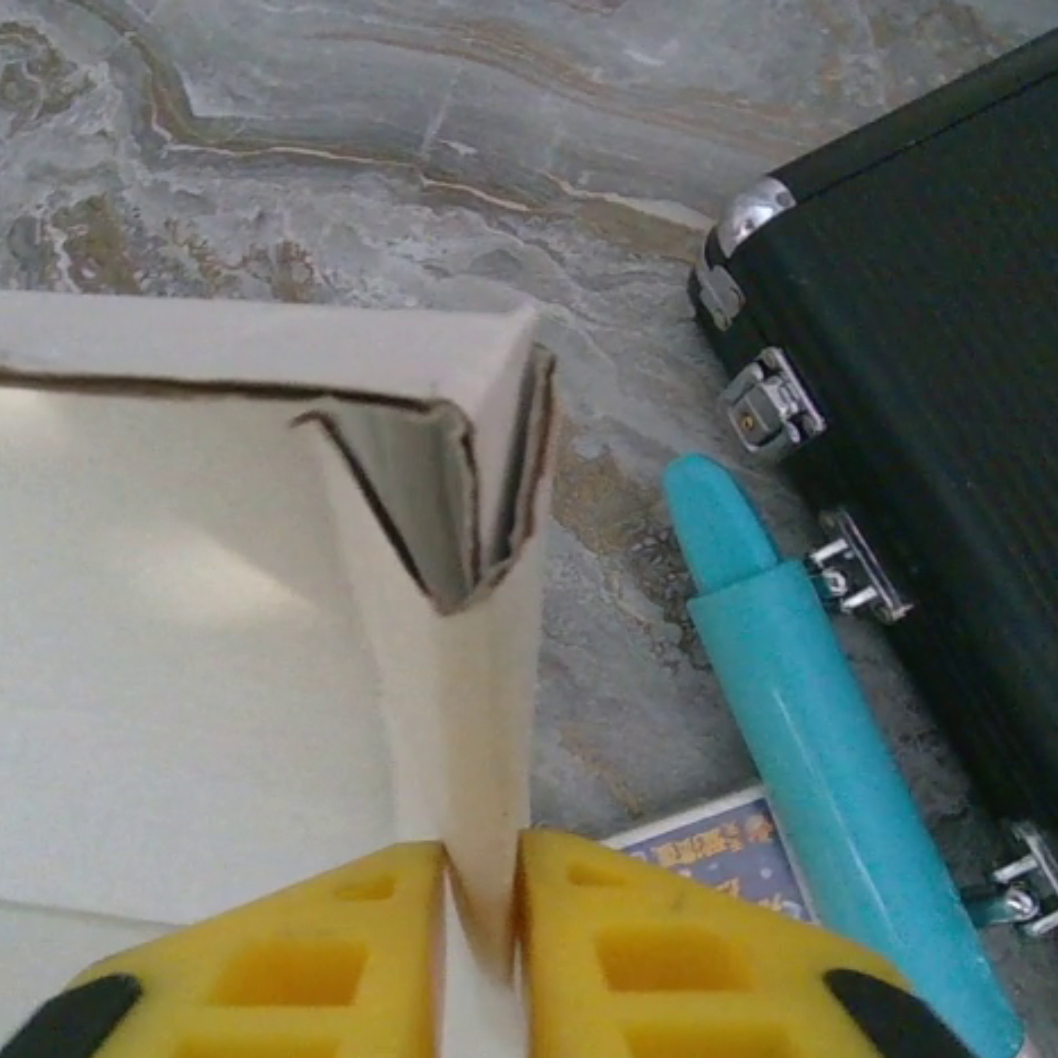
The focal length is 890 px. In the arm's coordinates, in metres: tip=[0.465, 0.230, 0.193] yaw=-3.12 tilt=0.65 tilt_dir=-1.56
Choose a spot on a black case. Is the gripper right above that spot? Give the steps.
Black case: pixel (1013, 454)
Spot straight below the gripper: (482, 879)
Error right in the image ≈ 0.131 m
Error up in the image ≈ 0.078 m
Image right, in the arm's axes = (cos(yaw), sin(yaw)) = (cos(-3.12), sin(-3.12)) = (-1.000, -0.022)
Image up, in the arm's axes = (-sin(yaw), cos(yaw)) = (0.022, -1.000)
Move = error right * image right + error up * image up = 0.131 * (-1.000, -0.022) + 0.078 * (0.022, -1.000) = (-0.129, -0.081) m
Goal = tip + move = (0.465, 0.230) + (-0.129, -0.081) = (0.336, 0.149) m
Length of the move = sqrt((-0.129)^2 + (-0.081)^2) = 0.152 m
Lined up (within 0.02 m)? 0.152 >= 0.02, so no
